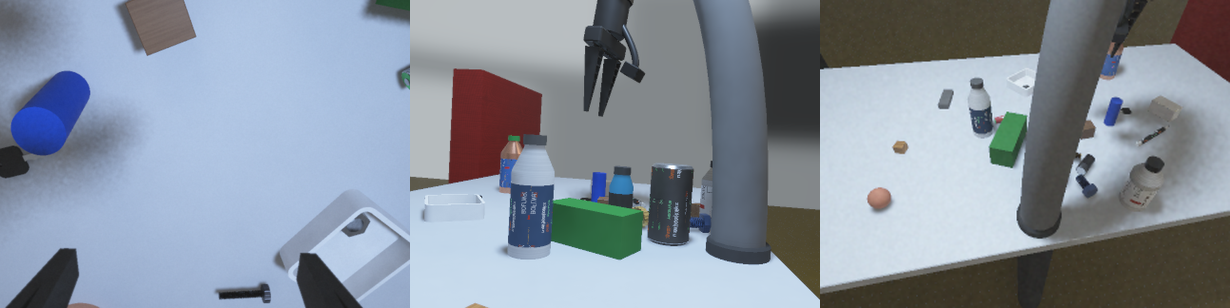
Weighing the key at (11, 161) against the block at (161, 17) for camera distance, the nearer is the block.
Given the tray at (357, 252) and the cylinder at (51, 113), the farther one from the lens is the tray.
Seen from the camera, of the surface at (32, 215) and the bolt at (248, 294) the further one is the bolt at (248, 294).
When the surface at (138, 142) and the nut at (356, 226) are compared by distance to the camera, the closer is the surface at (138, 142).
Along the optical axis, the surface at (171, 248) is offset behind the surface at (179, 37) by one hundred thirty-two millimetres.
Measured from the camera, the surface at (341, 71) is two hundred ninety-four millimetres away.
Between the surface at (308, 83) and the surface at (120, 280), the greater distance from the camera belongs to the surface at (120, 280).
